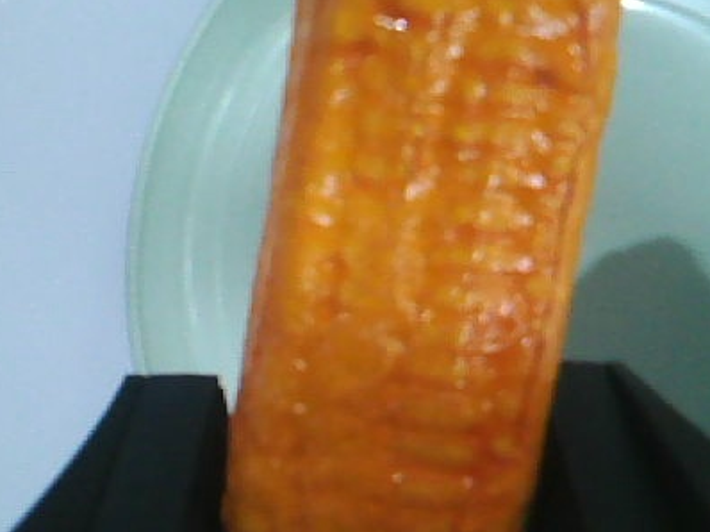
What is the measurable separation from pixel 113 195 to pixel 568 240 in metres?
0.19

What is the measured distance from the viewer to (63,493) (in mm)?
89

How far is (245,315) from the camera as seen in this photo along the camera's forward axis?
8.94 inches

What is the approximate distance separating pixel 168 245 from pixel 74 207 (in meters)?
0.06

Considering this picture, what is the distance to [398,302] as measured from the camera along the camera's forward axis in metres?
0.09

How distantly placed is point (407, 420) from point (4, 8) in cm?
24.5

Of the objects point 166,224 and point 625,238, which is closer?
point 625,238

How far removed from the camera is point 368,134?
90mm

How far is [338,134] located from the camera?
0.296 feet

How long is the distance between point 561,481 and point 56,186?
8.26 inches

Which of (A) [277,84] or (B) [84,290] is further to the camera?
(B) [84,290]

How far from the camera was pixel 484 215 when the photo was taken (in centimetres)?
9.0

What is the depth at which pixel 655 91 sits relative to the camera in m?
0.19

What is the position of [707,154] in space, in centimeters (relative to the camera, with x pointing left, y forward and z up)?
(-7.6, 18.9, 2.4)

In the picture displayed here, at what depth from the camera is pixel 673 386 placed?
188mm

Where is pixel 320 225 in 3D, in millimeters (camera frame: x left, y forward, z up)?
(4, 91, 4)

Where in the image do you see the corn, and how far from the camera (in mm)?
[439,220], 90 mm

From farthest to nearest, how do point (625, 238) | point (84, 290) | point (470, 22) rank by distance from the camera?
1. point (84, 290)
2. point (625, 238)
3. point (470, 22)
